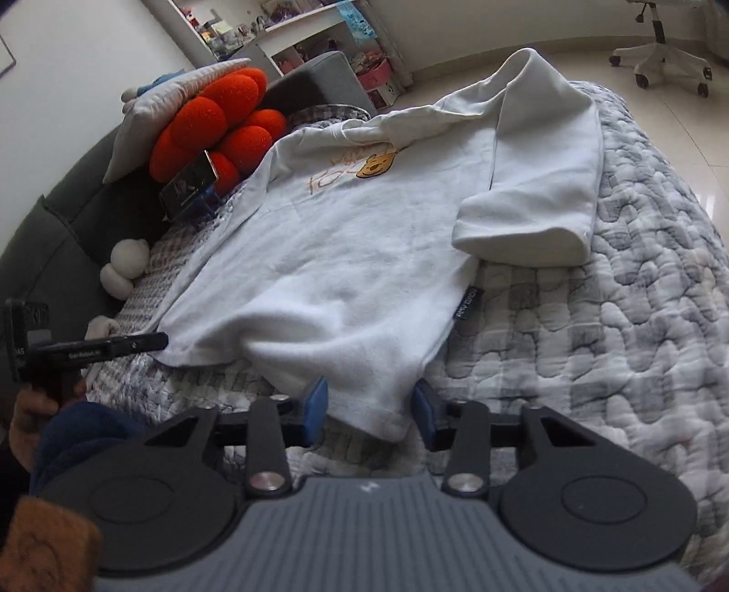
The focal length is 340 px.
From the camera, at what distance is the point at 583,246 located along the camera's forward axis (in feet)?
0.484

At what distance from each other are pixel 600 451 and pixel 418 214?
0.222 m

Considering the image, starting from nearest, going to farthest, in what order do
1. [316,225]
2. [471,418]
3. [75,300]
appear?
[471,418]
[316,225]
[75,300]

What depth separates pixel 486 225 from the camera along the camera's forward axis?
180 millimetres

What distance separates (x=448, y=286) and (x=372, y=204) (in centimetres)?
14.0

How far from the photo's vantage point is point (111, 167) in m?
0.679

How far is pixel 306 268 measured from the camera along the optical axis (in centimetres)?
26.6

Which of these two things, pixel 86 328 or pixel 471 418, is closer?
pixel 471 418

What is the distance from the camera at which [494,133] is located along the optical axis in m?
0.264

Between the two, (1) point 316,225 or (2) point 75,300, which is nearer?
(1) point 316,225

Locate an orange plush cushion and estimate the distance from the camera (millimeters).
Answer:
(218, 122), 608 millimeters

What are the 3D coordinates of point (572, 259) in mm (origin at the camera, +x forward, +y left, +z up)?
(156, -110, 23)

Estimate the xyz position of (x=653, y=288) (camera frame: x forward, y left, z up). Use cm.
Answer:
(12.6, -14.5, 0.7)

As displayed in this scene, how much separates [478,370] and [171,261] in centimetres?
66.8

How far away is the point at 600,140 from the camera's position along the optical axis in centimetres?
20.2

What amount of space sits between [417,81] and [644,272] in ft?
7.425

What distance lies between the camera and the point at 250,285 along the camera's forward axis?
0.999ft

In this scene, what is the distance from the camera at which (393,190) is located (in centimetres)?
29.3
